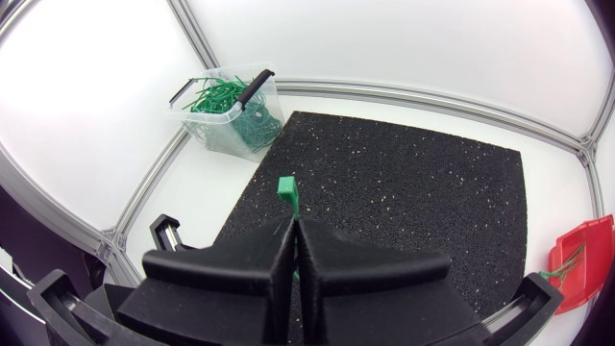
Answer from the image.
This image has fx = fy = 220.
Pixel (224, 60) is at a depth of 70 centimeters.
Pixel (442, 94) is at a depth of 44 centimeters.
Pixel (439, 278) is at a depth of 4 centimeters.
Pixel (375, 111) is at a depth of 52 centimeters.
